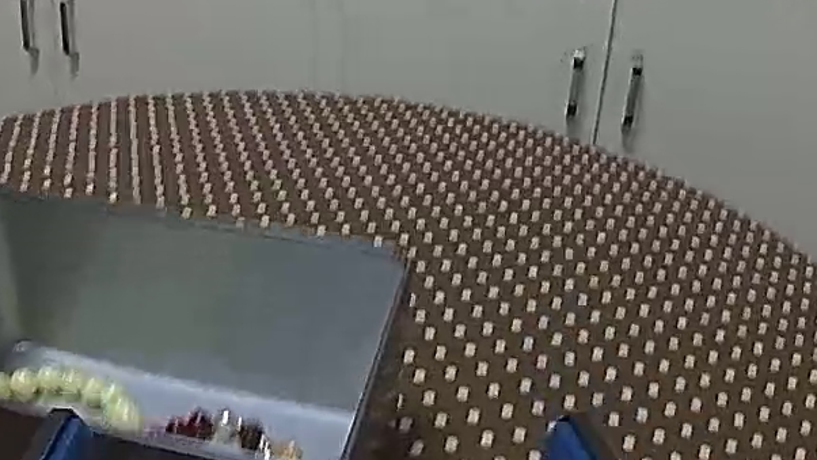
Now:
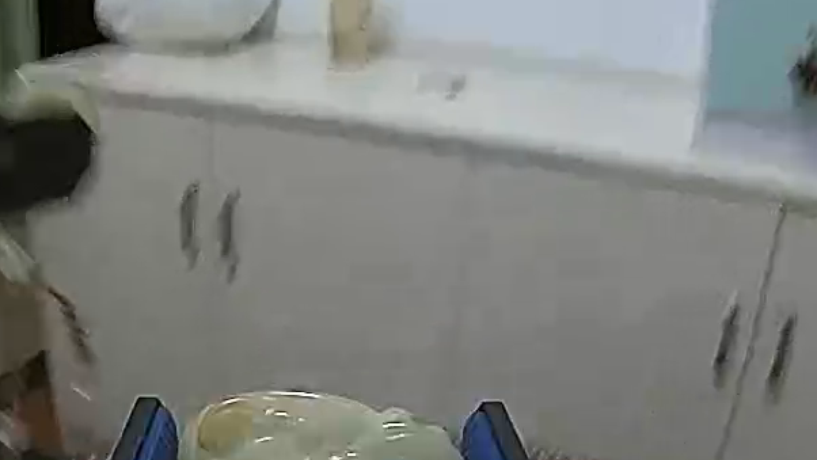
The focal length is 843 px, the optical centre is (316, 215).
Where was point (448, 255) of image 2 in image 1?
[290, 23]
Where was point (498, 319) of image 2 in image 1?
[345, 84]
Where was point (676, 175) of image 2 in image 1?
out of view
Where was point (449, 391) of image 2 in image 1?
hidden
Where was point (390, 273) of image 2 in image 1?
[233, 48]
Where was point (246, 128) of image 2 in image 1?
out of view
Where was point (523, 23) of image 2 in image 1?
out of view
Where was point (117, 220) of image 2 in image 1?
out of view
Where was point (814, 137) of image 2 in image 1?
out of view
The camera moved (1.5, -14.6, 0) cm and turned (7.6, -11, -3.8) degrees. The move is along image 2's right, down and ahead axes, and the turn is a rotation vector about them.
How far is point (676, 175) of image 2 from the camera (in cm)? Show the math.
Match in image 1: out of view, so can't triangulate
Depth by eye ~ 88.0 cm
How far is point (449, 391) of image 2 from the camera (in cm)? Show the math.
Match in image 1: hidden, so can't triangulate
Depth by eye ~ 110.2 cm
